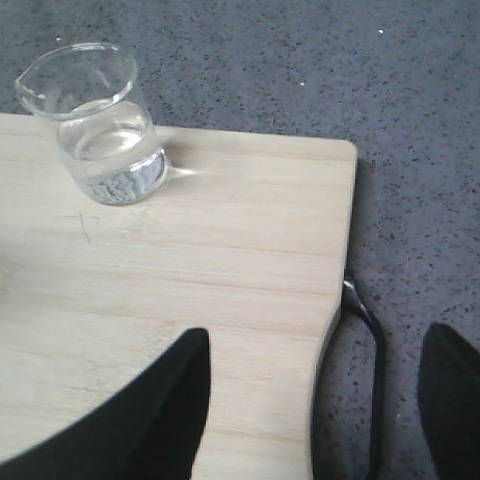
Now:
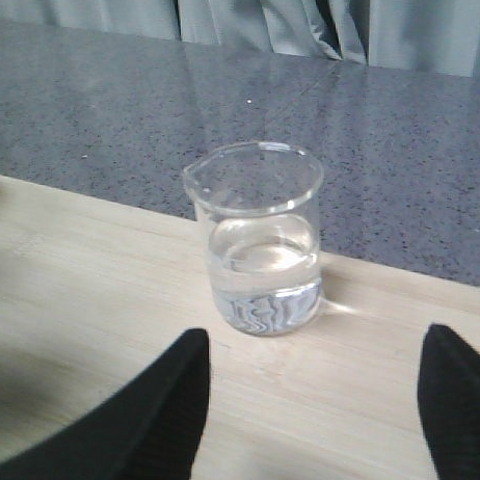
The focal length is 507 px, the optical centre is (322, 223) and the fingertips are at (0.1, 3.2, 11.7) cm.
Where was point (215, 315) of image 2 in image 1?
[82, 196]
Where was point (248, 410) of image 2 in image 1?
[120, 259]
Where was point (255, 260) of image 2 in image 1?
[103, 146]
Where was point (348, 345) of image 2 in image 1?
[194, 199]
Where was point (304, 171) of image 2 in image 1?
[121, 65]
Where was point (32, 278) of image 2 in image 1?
out of view
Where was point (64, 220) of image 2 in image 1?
out of view
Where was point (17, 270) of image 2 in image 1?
out of view
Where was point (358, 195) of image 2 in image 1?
[200, 65]
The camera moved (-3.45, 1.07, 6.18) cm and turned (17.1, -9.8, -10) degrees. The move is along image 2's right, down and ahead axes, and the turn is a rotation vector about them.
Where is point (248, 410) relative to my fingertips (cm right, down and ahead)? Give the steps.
In image 1: (120, 259)
Lens distortion: small
Without the rotation = (120, 259) rotated by (-17.1, 9.8, 10) degrees = (190, 383)
Disparity in x = 190 - 248 = -58 px
Pixels from centre = 190 - 322 = -132 px
Depth = (focal length * move right - pixels from centre * move ahead) / disparity = (507 * (-3.45) - (-132) * 6.18) / (-58) = (-1749.15 - (-815.76)) / (-58) = -933.39 / (-58) = 16.1 cm
Right of the camera = (x - centre x) * depth / focal length = (248 - 322) * 16.1 / 507 = -2.3 cm
Down from the camera = (y - centre y) * depth / focal length = (410 - 223) * 16.1 / 507 = 5.9 cm
Offset = (right, down, depth) - fingertips = (-2.3, 5.9, 16.1) - (0.1, 3.2, 11.7) = (-2.4, 2.7, 4.4) cm
Would the fingertips close on that exact spot? no
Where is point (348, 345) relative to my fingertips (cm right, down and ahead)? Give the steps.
In image 1: (194, 199)
Lens distortion: small
Without the rotation = (194, 199) rotated by (-17.1, 9.8, 10) degrees = (274, 337)
Disparity in x = 274 - 348 = -74 px
Pixels from centre = 274 - 322 = -48 px
Depth = (focal length * move right - pixels from centre * move ahead) / disparity = (507 * (-3.45) - (-48) * 6.18) / (-74) = (-1749.15 - (-296.64)) / (-74) = -1452.51 / (-74) = 19.6 cm
Right of the camera = (x - centre x) * depth / focal length = (348 - 322) * 19.6 / 507 = 1.0 cm
Down from the camera = (y - centre y) * depth / focal length = (345 - 223) * 19.6 / 507 = 4.7 cm
Offset = (right, down, depth) - fingertips = (1.0, 4.7, 19.6) - (0.1, 3.2, 11.7) = (0.9, 1.5, 7.9) cm
Would the fingertips close on that exact spot? no
